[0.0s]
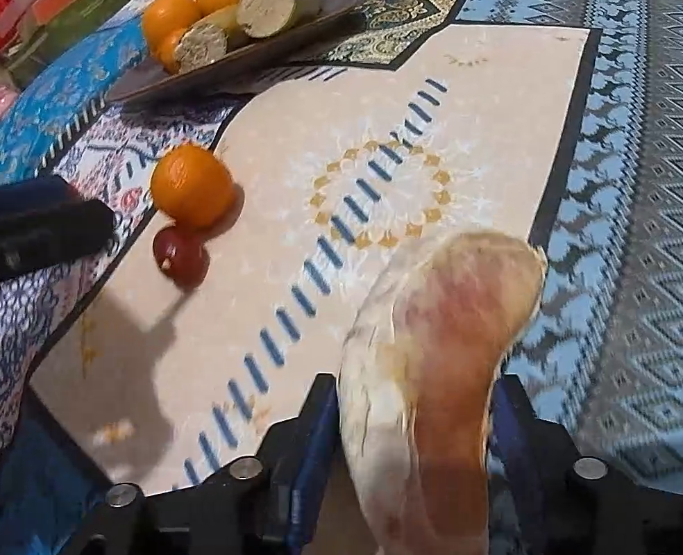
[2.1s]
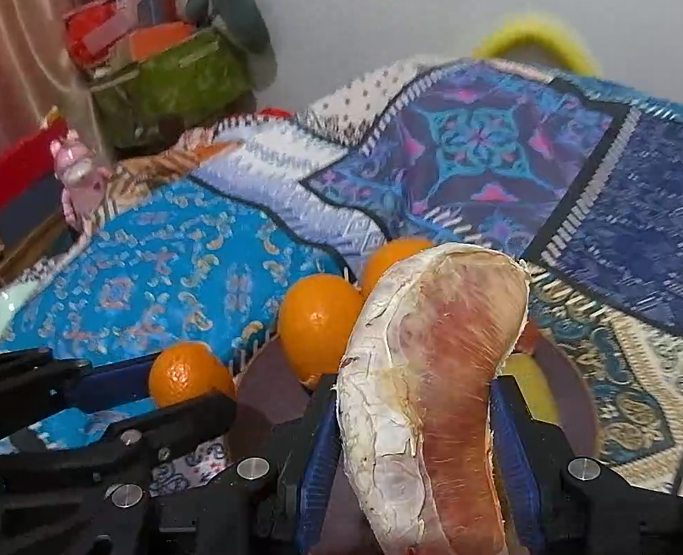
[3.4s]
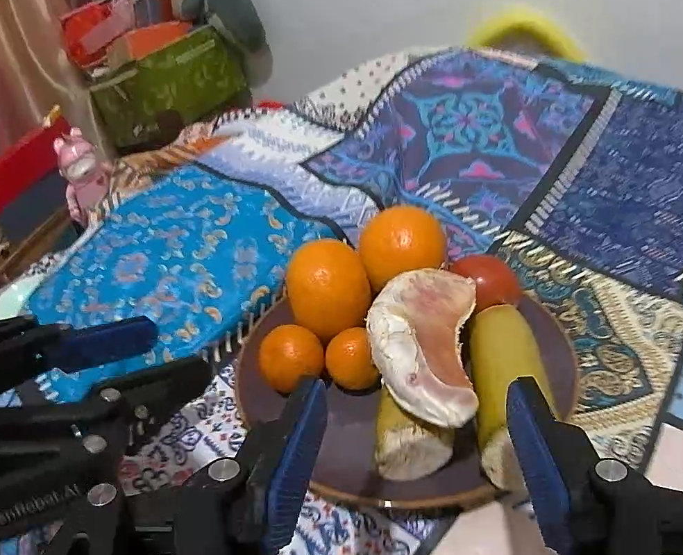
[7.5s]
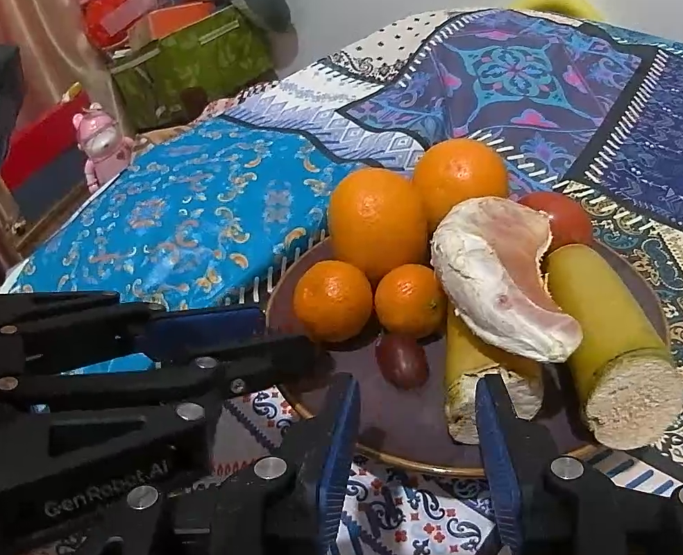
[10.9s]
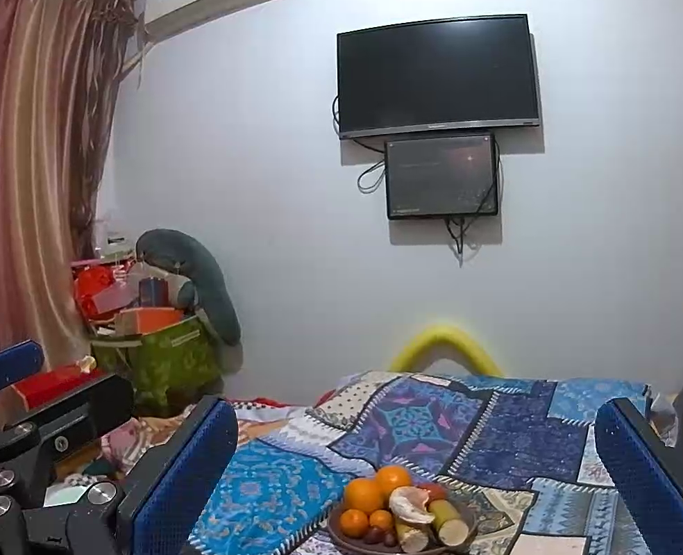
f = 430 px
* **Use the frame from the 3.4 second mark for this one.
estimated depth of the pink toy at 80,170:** 75.7 cm
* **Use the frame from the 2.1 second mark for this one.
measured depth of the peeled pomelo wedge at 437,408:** 10.6 cm
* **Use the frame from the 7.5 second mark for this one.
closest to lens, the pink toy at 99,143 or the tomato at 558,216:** the tomato
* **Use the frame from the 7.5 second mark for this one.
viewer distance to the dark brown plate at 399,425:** 15.5 cm
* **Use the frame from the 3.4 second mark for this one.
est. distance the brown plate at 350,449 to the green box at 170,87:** 136.6 cm
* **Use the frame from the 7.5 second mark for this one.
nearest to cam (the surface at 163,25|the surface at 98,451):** the surface at 98,451
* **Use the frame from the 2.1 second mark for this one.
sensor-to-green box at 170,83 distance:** 119.6 cm
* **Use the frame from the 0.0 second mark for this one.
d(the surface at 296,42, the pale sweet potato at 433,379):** 21.0 cm
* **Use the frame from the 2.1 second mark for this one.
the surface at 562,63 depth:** 93.7 cm
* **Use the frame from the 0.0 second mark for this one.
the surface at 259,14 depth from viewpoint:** 19.3 cm
